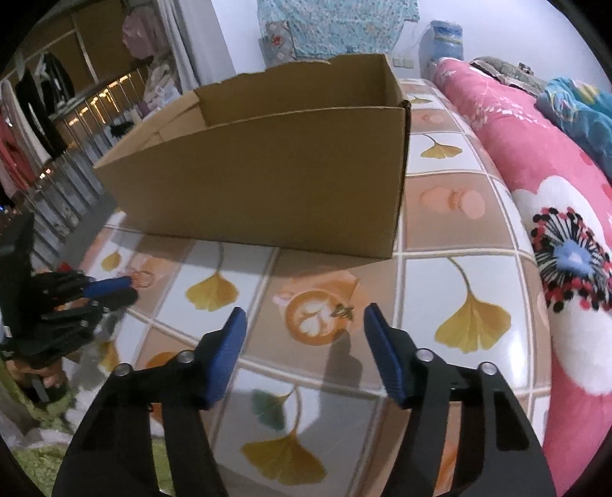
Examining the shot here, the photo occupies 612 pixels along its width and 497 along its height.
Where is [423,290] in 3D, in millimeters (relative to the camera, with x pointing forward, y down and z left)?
(141, 25, -80)

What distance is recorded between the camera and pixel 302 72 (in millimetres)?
240

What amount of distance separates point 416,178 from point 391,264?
0.105 metres

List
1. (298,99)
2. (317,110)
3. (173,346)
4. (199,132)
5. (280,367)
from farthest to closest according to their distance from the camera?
1. (298,99)
2. (173,346)
3. (280,367)
4. (199,132)
5. (317,110)

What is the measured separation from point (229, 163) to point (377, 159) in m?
0.082

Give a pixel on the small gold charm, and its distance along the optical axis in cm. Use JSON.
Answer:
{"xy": [343, 311], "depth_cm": 15.1}

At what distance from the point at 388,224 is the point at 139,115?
193.0 centimetres

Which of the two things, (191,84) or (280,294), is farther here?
(191,84)

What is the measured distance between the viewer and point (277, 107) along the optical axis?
291 millimetres

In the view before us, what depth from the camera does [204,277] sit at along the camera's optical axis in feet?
0.635

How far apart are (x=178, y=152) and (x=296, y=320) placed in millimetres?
135

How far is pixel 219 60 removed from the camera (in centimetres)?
126.2

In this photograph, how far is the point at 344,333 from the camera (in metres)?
0.142

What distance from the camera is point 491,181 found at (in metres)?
0.168

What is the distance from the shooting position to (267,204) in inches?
5.92

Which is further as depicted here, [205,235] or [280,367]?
[205,235]

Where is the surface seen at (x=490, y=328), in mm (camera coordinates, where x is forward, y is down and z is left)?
(103, 45, -113)

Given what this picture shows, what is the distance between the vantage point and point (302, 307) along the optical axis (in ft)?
0.523
